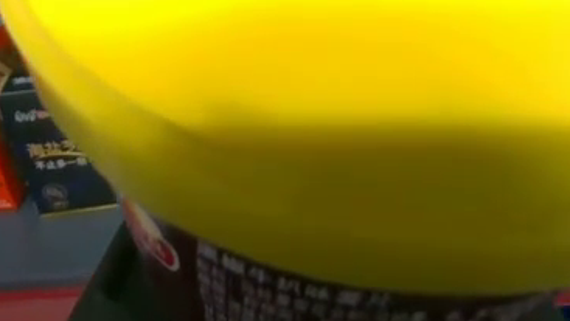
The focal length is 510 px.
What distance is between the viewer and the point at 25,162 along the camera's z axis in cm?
34.5

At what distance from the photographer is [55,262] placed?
344 millimetres

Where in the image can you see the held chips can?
(379,75)

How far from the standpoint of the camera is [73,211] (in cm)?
37.6

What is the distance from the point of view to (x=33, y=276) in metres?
0.335

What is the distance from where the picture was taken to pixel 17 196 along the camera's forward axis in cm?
37.7

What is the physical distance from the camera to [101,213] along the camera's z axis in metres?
0.379

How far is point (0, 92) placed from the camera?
12.45 inches
